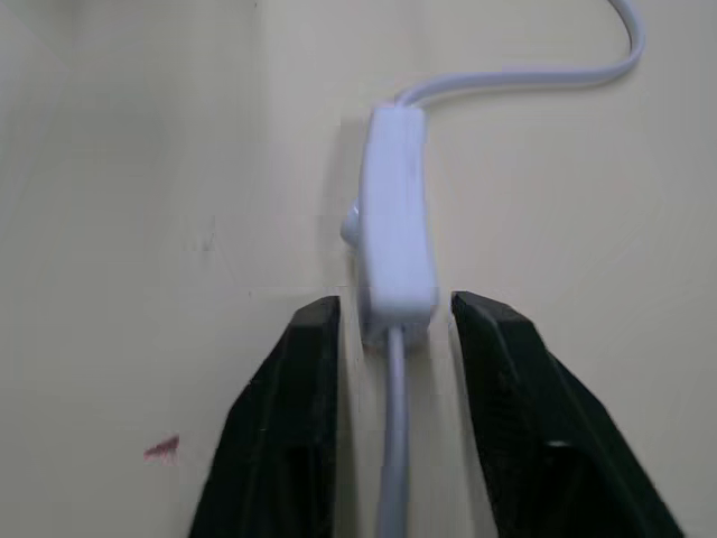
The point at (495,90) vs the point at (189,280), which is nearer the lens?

The point at (189,280)

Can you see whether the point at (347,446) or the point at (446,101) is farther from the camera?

The point at (446,101)

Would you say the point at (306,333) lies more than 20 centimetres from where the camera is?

No

